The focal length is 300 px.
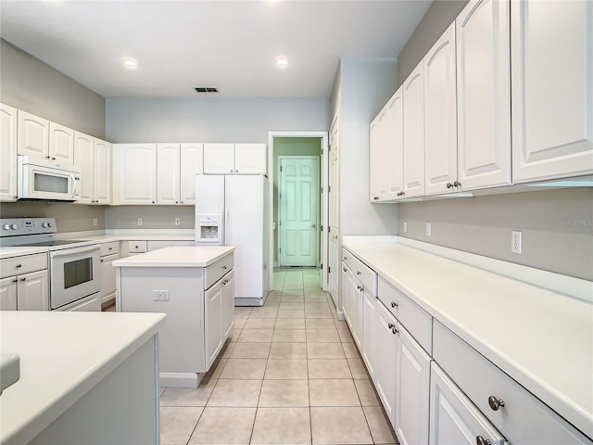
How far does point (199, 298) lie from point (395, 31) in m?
2.93

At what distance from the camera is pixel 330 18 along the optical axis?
2.60m

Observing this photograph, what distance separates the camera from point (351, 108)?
10.7ft

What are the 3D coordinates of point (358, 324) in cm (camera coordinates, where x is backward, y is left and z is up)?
(-233, -49, -80)

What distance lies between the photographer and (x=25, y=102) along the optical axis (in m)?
3.21

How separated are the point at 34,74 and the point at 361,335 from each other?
4.38 meters

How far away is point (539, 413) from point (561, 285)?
0.85 meters

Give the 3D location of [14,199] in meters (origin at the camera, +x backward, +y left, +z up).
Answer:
(-2.79, 2.66, 0.21)

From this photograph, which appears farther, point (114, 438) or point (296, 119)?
point (296, 119)

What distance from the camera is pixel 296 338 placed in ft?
9.40

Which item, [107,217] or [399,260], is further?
[107,217]

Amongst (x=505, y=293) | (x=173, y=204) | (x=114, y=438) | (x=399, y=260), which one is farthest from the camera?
(x=173, y=204)

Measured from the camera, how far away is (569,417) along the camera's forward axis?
1.72ft

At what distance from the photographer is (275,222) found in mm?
6316

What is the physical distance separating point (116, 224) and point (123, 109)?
1.77 m

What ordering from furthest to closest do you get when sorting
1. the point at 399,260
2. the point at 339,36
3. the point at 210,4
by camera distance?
1. the point at 339,36
2. the point at 210,4
3. the point at 399,260

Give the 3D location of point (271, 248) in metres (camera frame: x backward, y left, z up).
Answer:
(-4.54, 0.38, -0.41)

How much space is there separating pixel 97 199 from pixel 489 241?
444 centimetres

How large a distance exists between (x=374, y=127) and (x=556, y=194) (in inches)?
78.4

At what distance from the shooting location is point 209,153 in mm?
4258

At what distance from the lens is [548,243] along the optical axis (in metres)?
1.27

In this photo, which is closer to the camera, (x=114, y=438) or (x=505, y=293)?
(x=114, y=438)

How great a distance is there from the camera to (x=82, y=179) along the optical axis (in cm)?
370
